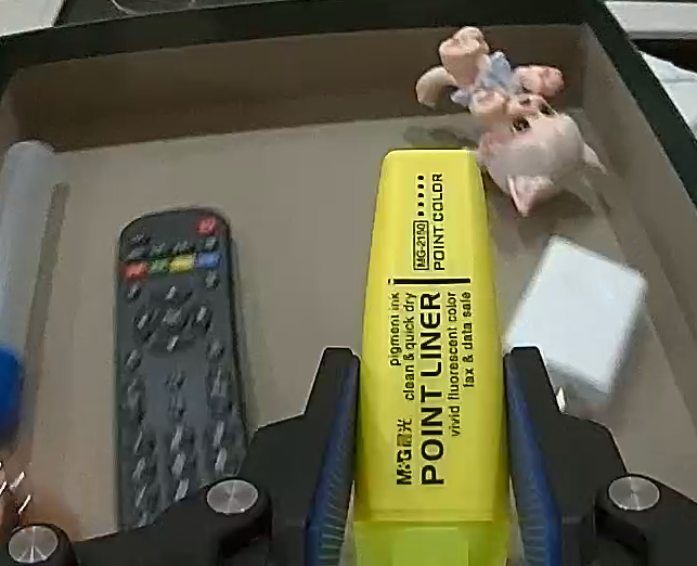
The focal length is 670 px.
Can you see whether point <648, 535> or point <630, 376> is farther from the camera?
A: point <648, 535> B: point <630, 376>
B

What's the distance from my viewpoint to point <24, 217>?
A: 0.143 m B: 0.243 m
B

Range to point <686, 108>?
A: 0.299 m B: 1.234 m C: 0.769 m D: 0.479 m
A

